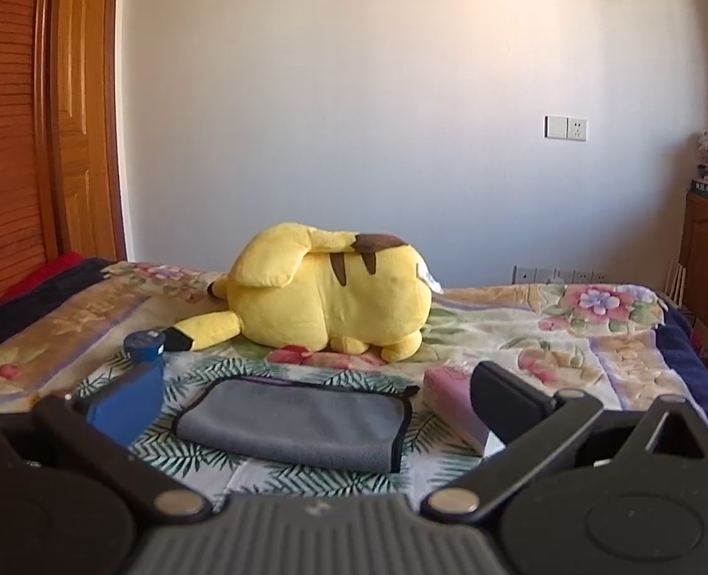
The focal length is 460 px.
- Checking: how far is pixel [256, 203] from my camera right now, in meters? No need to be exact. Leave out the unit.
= 1.91
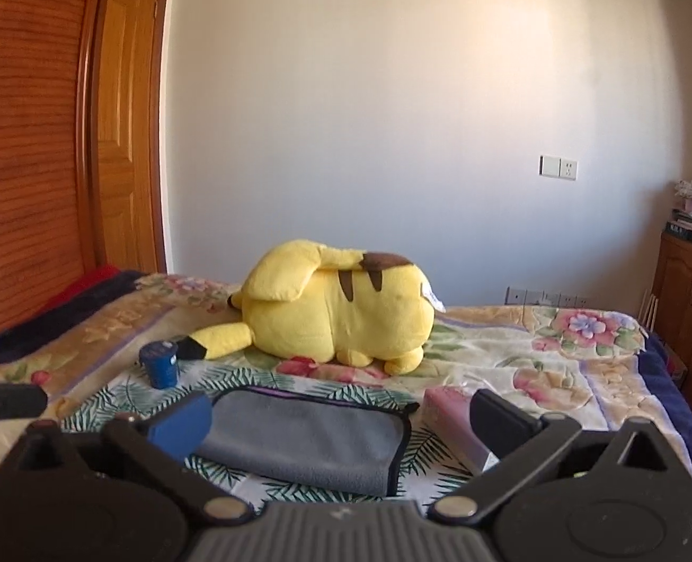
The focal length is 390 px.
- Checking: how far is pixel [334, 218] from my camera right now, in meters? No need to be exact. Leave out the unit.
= 1.77
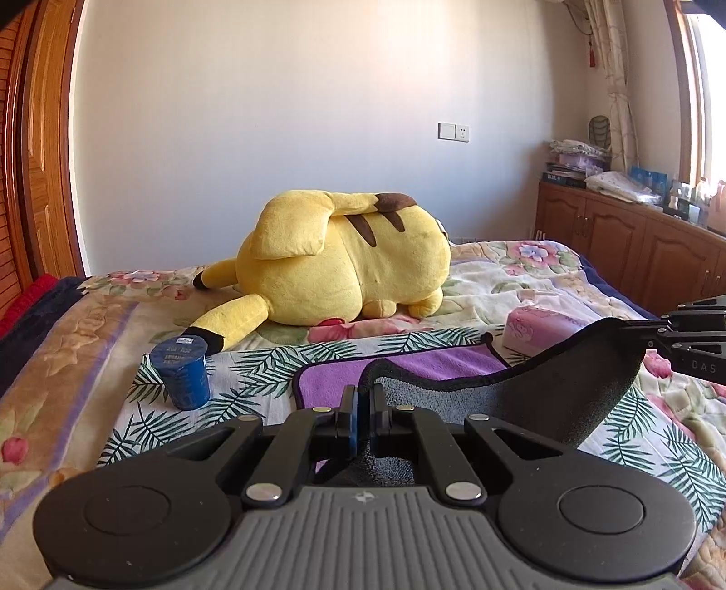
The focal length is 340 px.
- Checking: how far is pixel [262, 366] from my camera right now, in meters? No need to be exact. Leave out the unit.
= 0.42
